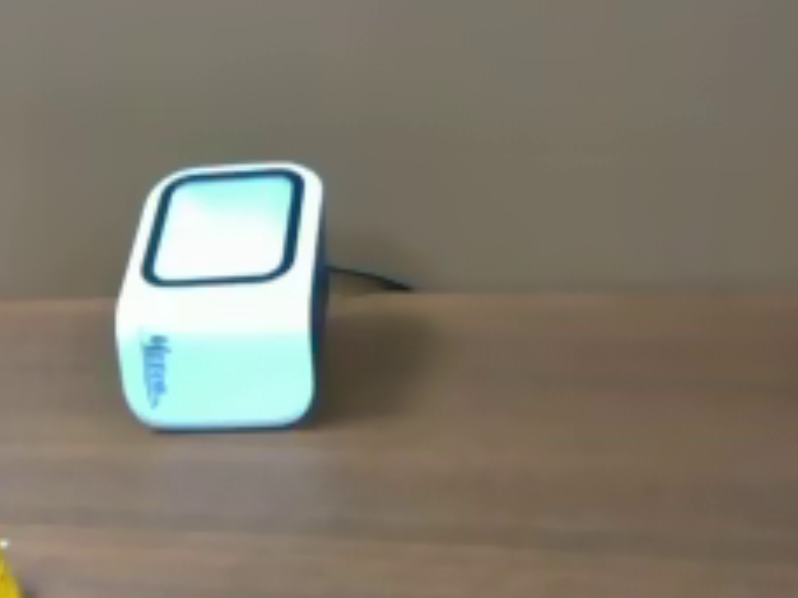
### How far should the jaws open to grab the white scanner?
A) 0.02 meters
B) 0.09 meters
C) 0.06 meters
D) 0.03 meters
B) 0.09 meters

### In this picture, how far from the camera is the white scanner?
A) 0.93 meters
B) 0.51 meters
B) 0.51 meters

